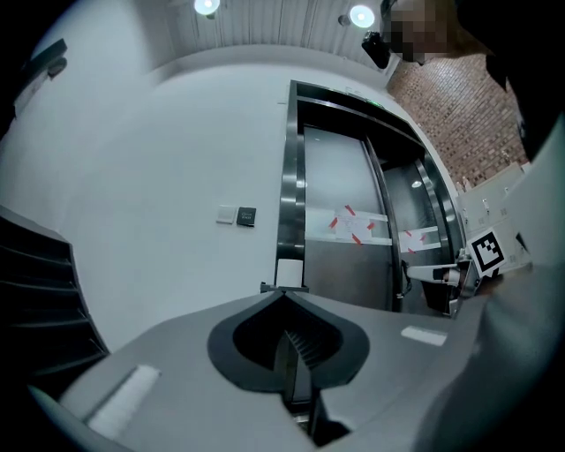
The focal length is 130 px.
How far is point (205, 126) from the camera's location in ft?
2.64

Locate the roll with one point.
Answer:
[289,273]

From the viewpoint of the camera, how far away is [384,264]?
2.632 feet

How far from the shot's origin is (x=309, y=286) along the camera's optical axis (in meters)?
0.72

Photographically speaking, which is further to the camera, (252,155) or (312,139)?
(312,139)

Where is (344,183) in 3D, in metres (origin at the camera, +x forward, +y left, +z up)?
(0.989, -0.503, 0.337)

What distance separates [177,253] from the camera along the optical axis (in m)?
0.53

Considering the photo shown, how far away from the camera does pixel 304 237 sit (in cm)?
79.5

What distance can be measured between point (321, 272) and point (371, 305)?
0.43 meters

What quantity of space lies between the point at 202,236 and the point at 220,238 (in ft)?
0.30

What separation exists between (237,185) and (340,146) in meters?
1.10

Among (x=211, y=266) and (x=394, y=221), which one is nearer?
(x=211, y=266)

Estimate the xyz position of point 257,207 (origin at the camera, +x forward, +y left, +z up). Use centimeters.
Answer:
(64.4, 12.3, 8.8)

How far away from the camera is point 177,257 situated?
1.719ft

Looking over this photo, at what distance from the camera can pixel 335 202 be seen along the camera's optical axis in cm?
91.7

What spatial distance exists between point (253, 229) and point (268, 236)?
2.98 inches

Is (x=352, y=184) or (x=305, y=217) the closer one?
(x=305, y=217)

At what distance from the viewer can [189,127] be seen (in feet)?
2.60
